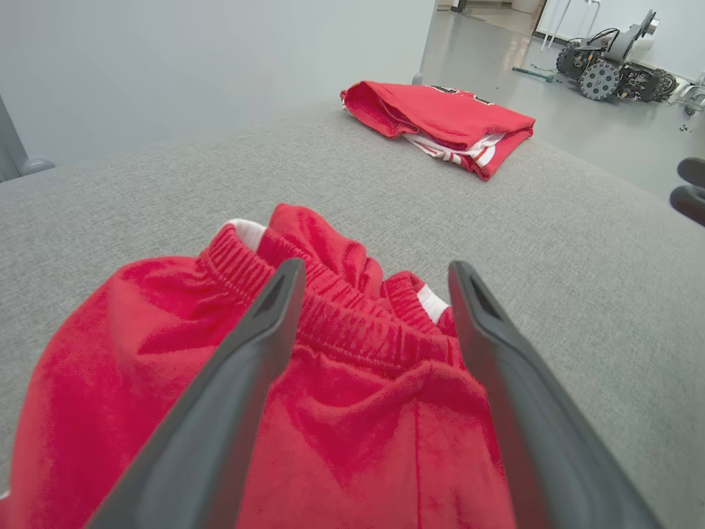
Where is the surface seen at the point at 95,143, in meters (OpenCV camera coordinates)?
(-0.391, -0.184, 0.538)

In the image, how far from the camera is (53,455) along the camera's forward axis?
103 mm

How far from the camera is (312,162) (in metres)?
0.317

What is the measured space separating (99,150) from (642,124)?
2.510 m

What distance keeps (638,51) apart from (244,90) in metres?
2.960

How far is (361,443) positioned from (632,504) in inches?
2.69

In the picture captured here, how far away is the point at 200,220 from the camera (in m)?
0.237

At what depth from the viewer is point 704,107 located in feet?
7.418

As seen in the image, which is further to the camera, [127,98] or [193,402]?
[127,98]

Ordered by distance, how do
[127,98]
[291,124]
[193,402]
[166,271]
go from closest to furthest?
[193,402], [166,271], [291,124], [127,98]

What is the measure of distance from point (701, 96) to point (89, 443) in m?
3.520

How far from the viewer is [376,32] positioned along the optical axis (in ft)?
2.663

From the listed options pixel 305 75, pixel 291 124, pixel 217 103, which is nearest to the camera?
pixel 291 124

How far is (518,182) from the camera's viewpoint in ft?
1.141

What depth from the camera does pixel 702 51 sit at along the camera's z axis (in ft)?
7.171

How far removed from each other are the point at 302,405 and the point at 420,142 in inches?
12.72

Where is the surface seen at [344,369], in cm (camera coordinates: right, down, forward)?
(-0.2, 3.3, 11.4)

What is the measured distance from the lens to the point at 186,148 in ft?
1.033

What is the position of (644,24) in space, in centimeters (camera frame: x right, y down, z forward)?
(170.7, -140.4, 190.4)

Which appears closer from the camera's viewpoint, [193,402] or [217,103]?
[193,402]

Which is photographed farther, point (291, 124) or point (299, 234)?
point (291, 124)

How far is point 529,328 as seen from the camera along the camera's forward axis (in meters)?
0.217

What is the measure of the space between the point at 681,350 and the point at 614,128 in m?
2.081
